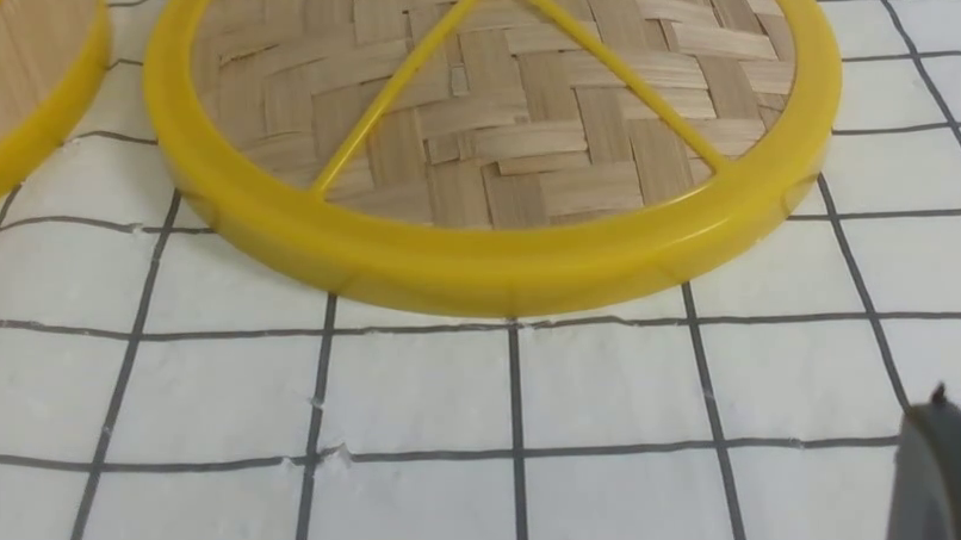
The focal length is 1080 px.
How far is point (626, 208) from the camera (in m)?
0.293
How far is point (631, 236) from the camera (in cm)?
28.7
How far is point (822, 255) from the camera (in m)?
0.308
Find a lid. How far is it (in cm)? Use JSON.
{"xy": [534, 99], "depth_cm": 31.1}
